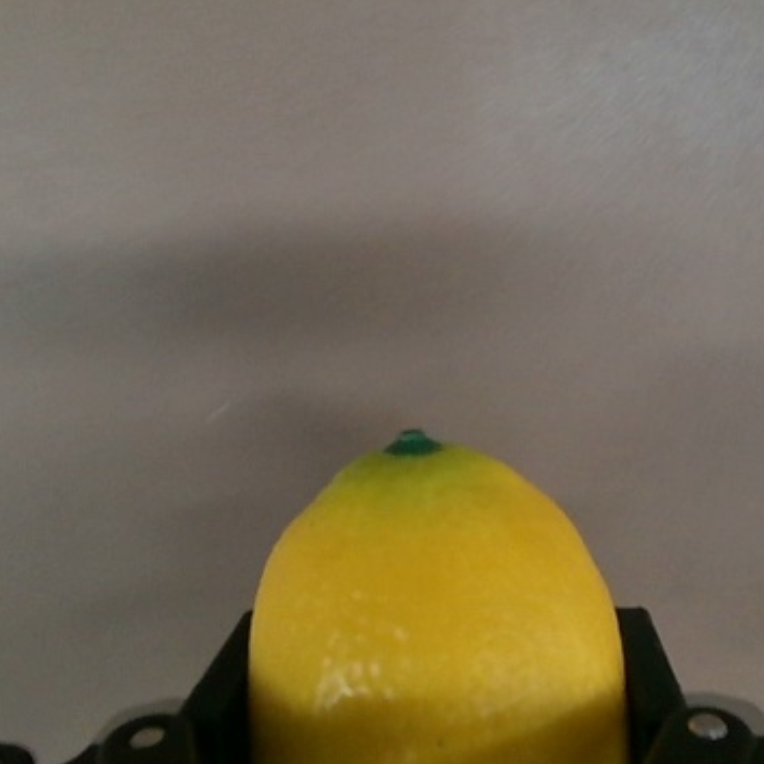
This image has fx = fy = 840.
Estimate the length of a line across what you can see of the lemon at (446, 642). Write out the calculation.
Physical size ≈ 5.5 cm
Edges: (251, 642), (618, 642)
Size in the image = 618 - 251 = 367 px
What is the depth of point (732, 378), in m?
0.23
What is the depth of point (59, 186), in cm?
22.4
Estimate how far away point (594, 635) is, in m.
0.12
